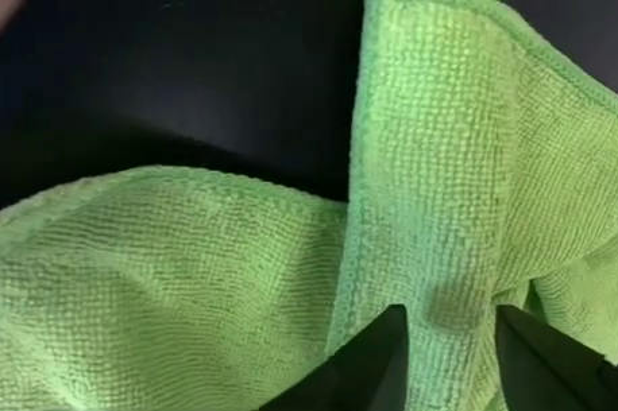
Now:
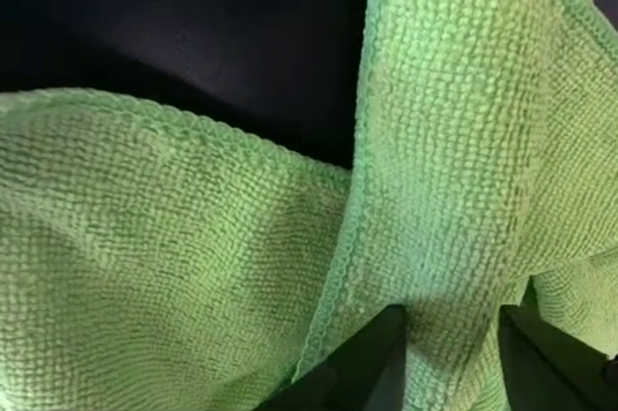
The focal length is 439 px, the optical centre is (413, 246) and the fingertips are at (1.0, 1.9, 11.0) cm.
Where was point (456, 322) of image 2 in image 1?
[462, 326]
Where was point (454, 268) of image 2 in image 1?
[455, 277]
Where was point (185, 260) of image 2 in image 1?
[230, 295]
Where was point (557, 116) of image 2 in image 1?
[536, 139]
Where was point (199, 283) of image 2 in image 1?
[242, 314]
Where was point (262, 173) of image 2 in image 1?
[290, 215]
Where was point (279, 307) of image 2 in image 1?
[312, 329]
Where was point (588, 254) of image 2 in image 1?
[579, 256]
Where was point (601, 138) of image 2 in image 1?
[576, 153]
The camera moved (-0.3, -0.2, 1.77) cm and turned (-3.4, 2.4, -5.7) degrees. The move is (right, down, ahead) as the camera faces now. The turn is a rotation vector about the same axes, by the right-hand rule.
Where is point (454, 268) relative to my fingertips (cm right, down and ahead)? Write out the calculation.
Same point in image 1: (455, 277)
Lens distortion: small, but the shift is too small to rely on once the turn is undone
Estimated depth ≈ 9.2 cm
Right of the camera = (x - centre x) · depth / focal length = (454 - 413) · 9.2 / 439 = 0.9 cm
Down from the camera = (y - centre y) · depth / focal length = (268 - 246) · 9.2 / 439 = 0.5 cm
Offset = (right, down, depth) - fingertips = (0.9, 0.5, 9.2) - (1.0, 1.9, 11.0) = (-0.1, -1.4, -1.8) cm
Between the fingers? no
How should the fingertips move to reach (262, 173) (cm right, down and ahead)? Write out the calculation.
Same point in image 1: (290, 215)
Lens distortion: small
Corrected for the turn = (290, 215) rotated by (3.4, -2.4, 5.7) degrees = (274, 175)
Shift in x = 274 - 262 = 12 px
Pixels from centre = 274 - 413 = -139 px
Depth = (focal length · move right - pixels from centre · move ahead) / shift = (439 · (-0.3) - (-139) · 1.77) / 12 = (-131.7 - (-246.03)) / 12 = 114.33 / 12 = 9.5 cm
Right of the camera = (x - centre x) · depth / focal length = (262 - 413) · 9.5 / 439 = -3.3 cm
Down from the camera = (y - centre y) · depth / focal length = (173 - 246) · 9.5 / 439 = -1.6 cm
Offset = (right, down, depth) - fingertips = (-3.3, -1.6, 9.5) - (1.0, 1.9, 11.0) = (-4.3, -3.5, -1.5) cm
Between the fingers? no
